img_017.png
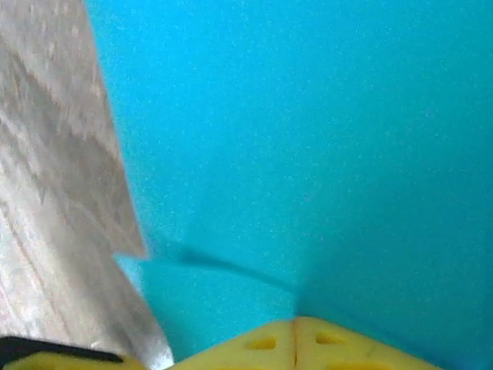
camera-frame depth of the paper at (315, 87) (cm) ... 7.5
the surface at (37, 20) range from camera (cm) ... 15.8
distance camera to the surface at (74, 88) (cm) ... 15.1
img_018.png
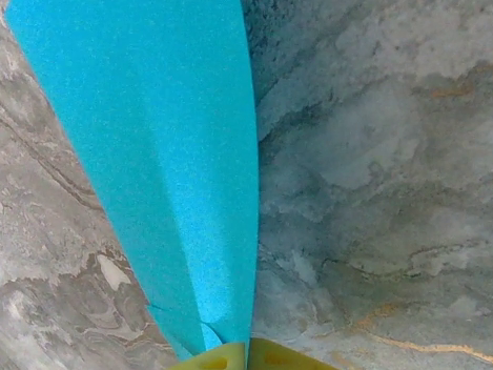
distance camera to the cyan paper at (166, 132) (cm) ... 10.7
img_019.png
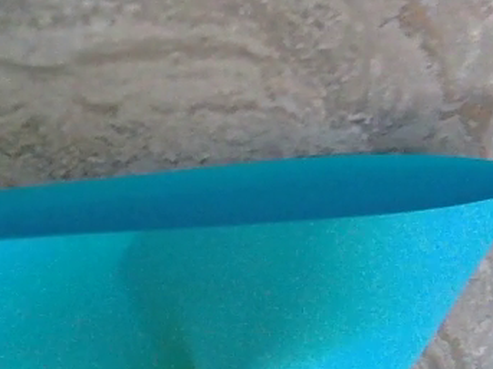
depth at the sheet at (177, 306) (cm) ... 7.9
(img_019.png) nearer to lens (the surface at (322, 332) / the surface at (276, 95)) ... surface at (276, 95)
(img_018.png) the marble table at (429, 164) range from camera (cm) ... 7.1
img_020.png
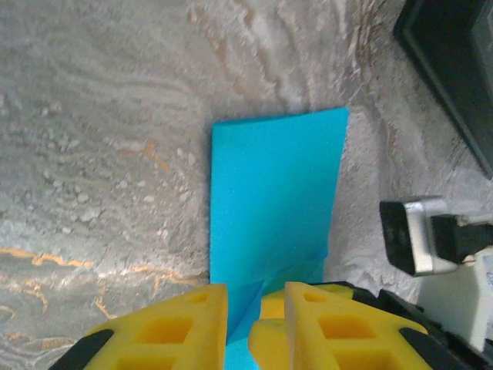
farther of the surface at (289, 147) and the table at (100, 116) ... surface at (289, 147)
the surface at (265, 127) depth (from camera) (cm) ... 14.5
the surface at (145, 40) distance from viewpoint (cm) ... 10.4
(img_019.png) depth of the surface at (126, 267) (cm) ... 7.1
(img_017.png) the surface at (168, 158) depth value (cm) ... 11.8
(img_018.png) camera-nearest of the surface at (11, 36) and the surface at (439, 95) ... surface at (439, 95)
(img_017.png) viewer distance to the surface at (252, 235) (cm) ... 10.0
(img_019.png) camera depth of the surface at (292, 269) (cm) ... 8.6
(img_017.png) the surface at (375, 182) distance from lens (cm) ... 7.1
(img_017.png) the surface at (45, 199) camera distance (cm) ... 21.2
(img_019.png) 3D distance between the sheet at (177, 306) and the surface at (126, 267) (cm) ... 1.2
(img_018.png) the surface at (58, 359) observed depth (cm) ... 32.0
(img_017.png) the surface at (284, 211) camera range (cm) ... 8.9
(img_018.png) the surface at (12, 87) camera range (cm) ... 15.7
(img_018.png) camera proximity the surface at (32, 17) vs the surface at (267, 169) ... surface at (267, 169)
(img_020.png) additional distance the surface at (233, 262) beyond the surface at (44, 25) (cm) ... 7.8
